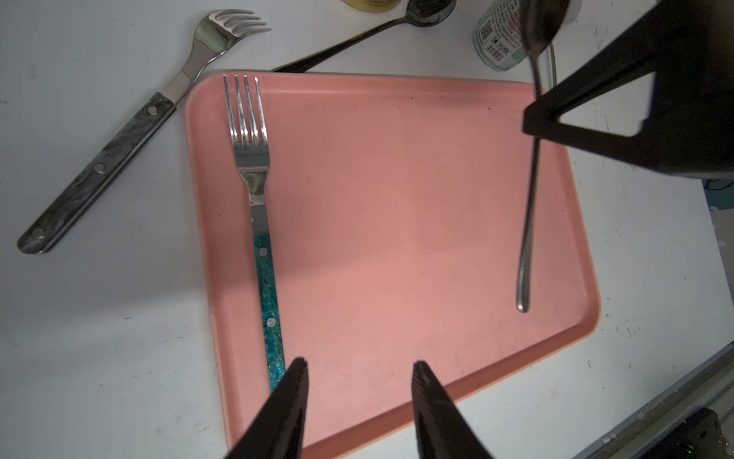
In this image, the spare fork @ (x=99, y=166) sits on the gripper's left.
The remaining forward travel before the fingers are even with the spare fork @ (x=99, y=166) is 4 inches.
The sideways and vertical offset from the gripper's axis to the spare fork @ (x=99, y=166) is 6 inches to the left and 2 inches up.
